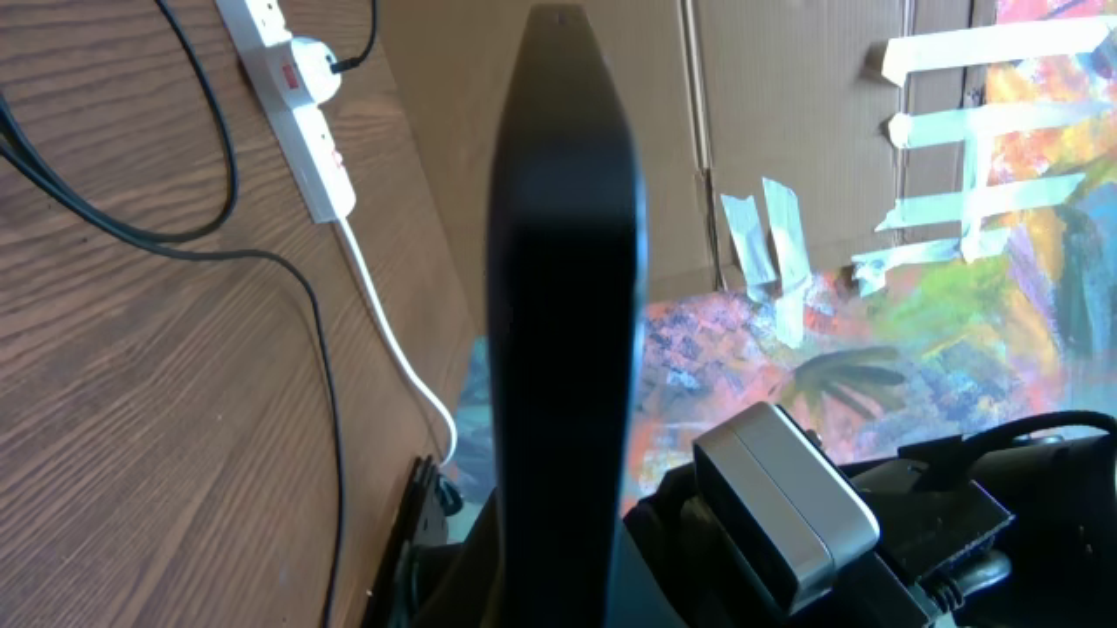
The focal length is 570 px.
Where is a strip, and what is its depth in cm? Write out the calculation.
Position in the image: (1041, 192)
Endpoints: (885, 216), (1073, 188)
Apparent size = √((1073 - 885)² + (216 - 188)²) = 190 px
Real size ≈ 30.6 cm
Depth = focal length · real size / apparent size = 570 · 30.6 / 190 = 91.8 cm
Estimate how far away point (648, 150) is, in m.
0.892
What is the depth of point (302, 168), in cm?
49.5
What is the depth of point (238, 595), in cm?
34.1
